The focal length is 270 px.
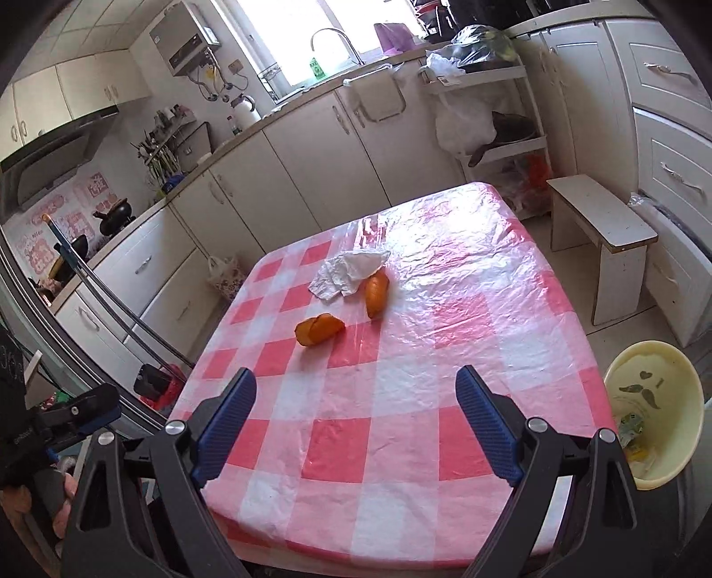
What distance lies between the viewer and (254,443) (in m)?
0.230

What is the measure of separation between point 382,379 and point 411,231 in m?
0.241

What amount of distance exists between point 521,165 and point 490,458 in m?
1.163

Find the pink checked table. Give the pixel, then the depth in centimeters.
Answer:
(401,391), 21.4 centimeters

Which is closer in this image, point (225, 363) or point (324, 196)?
point (225, 363)

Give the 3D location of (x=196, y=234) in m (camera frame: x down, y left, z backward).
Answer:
(-0.377, 0.941, -1.396)

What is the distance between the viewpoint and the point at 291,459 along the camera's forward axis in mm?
202

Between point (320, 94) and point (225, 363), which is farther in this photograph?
point (320, 94)

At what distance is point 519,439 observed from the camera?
0.065 m

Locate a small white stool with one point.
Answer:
(600, 231)

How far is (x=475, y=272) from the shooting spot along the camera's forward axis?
0.902ft

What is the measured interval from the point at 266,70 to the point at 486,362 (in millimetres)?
1926

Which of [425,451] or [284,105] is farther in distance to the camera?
[284,105]

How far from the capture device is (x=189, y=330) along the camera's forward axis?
4.140 feet

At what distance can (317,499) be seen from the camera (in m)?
0.165

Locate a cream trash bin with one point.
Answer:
(655,413)

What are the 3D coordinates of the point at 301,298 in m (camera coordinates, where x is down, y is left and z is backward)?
(0.000, 0.079, -0.394)

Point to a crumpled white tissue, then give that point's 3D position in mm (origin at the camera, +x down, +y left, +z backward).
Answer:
(349,274), at (-30, 8, -352)

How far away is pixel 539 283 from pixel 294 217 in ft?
4.114

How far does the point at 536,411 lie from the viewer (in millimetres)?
145

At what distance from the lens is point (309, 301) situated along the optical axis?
380 millimetres
